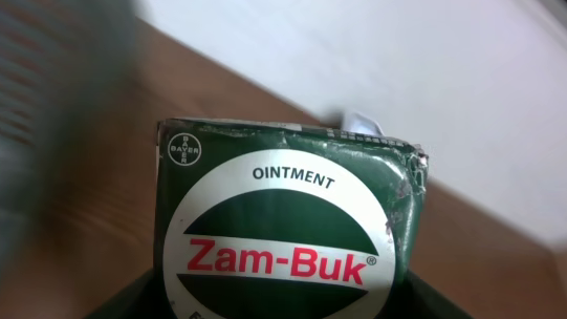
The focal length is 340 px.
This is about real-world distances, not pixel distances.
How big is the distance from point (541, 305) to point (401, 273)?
1.00 metres

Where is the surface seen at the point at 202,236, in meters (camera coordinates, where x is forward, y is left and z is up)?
(0.078, 0.019, -0.018)

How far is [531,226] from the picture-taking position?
3.062ft

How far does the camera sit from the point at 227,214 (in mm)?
78

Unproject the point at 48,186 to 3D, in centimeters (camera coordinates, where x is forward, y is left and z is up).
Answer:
(37.9, 27.0, -3.1)

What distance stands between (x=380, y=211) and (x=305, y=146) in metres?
0.02

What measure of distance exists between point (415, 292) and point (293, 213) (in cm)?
3.3

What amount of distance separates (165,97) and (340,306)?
493 mm

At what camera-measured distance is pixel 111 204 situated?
40.6 cm

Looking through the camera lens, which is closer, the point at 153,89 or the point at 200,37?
the point at 153,89

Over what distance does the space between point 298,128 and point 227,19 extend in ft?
1.68

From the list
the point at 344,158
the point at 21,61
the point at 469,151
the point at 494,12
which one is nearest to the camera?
the point at 344,158

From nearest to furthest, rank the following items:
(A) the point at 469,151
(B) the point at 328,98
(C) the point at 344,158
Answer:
(C) the point at 344,158
(B) the point at 328,98
(A) the point at 469,151

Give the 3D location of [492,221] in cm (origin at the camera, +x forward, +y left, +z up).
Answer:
(87.5, -53.1, -15.9)

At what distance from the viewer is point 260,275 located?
3.07 inches

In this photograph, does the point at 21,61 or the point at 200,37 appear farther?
the point at 200,37

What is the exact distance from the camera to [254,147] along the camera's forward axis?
7.9 centimetres

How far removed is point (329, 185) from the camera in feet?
0.26

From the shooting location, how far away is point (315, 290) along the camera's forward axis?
79 mm

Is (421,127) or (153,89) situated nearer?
(153,89)

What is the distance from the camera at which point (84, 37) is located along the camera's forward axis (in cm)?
48.5

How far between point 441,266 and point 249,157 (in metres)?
0.73

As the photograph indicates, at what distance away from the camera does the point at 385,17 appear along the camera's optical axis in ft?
1.67
